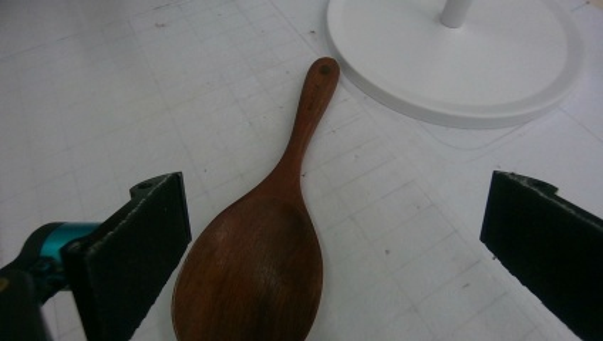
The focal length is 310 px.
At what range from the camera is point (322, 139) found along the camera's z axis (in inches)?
8.39

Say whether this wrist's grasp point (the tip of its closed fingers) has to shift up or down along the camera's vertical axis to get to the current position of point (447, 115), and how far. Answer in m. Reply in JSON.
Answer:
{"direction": "up", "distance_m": 0.043}

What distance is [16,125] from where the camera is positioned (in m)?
0.23

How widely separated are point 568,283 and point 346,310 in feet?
0.36

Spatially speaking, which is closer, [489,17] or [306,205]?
[306,205]

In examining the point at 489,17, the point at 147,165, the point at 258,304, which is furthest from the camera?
the point at 489,17

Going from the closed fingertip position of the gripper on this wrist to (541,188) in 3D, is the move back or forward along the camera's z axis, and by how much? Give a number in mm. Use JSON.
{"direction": "back", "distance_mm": 36}

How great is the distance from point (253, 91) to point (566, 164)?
0.22 m

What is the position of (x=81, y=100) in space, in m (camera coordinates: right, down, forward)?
(-0.168, -0.054, 0.235)

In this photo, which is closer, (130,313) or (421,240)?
(130,313)

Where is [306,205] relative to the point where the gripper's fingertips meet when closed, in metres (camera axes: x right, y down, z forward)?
(-0.006, 0.015, 0.078)

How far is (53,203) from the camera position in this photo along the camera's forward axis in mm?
193

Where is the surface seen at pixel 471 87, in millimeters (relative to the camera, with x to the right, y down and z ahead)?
(118, -57, 214)

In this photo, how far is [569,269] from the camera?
0.07 m

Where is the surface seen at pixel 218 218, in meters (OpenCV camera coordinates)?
(-0.045, 0.026, 0.170)

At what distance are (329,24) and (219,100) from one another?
0.362 ft

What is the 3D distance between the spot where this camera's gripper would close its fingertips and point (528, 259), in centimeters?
6.2

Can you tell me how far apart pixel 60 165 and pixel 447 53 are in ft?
0.94

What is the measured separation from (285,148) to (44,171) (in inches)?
6.35

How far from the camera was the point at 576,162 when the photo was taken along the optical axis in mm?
200

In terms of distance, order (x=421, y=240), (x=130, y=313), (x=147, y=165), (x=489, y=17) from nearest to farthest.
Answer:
(x=130, y=313), (x=421, y=240), (x=147, y=165), (x=489, y=17)

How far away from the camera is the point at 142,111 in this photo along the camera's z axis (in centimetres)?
22.8

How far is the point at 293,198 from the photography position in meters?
0.18

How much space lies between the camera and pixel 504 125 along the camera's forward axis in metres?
0.21

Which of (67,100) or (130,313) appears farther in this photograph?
(67,100)

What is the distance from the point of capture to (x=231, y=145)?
8.32 inches

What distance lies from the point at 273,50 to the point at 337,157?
0.374ft
